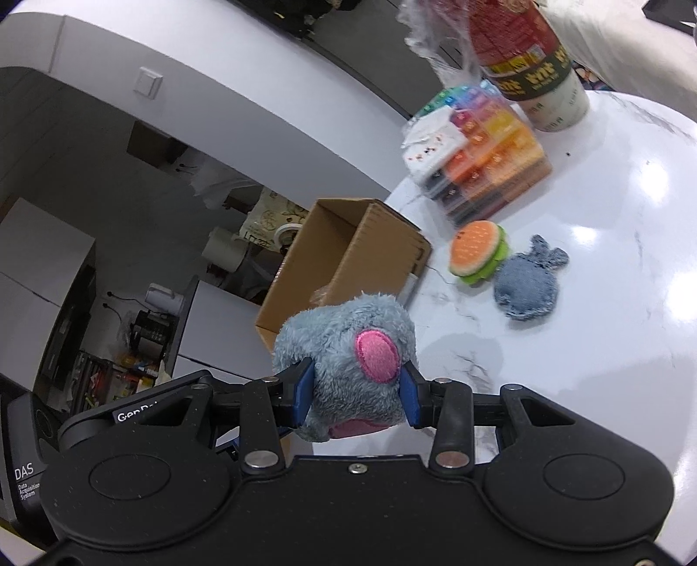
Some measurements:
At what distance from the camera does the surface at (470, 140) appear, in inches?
11.5 in
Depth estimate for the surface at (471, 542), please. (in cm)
3.5 cm
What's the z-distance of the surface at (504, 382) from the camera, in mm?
232 mm
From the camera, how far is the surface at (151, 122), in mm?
764 mm
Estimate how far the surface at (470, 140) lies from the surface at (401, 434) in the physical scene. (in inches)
11.8 in
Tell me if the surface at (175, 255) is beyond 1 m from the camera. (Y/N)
Y
